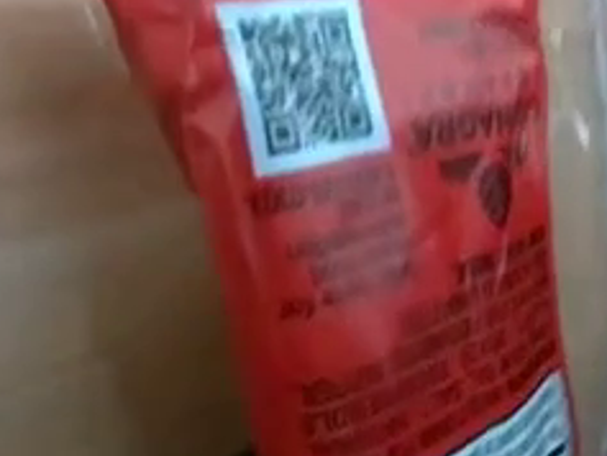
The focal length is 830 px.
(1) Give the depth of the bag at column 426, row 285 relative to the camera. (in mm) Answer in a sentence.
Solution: That's 74 mm.
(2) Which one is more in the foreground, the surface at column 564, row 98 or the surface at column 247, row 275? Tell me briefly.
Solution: Should be the surface at column 247, row 275.
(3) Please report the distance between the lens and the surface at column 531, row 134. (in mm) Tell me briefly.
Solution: 84 mm or so.
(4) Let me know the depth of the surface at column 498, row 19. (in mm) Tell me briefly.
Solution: Estimated at 79 mm.
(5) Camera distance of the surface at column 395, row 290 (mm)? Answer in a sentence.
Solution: The surface at column 395, row 290 sits about 72 mm away.
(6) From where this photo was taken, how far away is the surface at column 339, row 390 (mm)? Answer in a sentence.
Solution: The depth is 69 mm.
